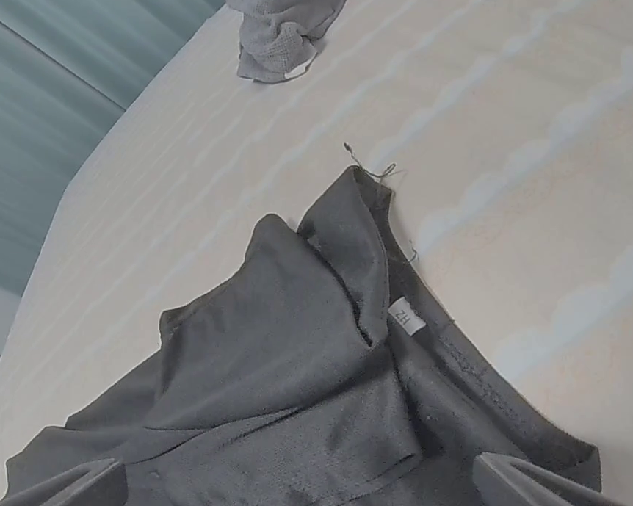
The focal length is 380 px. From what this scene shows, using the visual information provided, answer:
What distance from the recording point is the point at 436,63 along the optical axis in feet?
0.83

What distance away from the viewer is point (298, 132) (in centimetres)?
32.3

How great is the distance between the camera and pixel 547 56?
192 mm

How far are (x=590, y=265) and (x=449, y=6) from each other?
0.26m

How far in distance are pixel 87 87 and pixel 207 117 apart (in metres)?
1.35

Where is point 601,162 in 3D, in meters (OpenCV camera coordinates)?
(0.127, -0.041, 0.147)

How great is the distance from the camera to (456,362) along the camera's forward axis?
0.14 meters

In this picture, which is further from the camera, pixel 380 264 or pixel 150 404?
pixel 150 404

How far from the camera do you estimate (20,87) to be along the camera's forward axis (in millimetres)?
1325

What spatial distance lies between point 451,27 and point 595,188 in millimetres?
186

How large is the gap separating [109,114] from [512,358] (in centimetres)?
185.0

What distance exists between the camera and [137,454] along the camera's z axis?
0.743ft

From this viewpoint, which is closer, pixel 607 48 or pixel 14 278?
pixel 607 48

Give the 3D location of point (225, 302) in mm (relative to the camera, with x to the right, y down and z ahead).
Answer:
(-60, 33, 245)

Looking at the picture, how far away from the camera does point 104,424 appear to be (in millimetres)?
286

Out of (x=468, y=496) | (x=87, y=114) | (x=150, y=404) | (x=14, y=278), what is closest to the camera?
(x=468, y=496)

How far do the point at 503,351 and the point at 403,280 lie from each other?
2.24 inches

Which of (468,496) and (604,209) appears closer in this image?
(468,496)

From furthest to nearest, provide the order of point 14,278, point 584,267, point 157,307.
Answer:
1. point 14,278
2. point 157,307
3. point 584,267

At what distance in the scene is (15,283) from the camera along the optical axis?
208.6 centimetres

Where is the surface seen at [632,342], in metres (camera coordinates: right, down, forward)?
(0.111, 0.029, 0.110)

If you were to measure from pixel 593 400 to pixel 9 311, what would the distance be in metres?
2.90

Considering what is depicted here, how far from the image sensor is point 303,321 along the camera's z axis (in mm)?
195
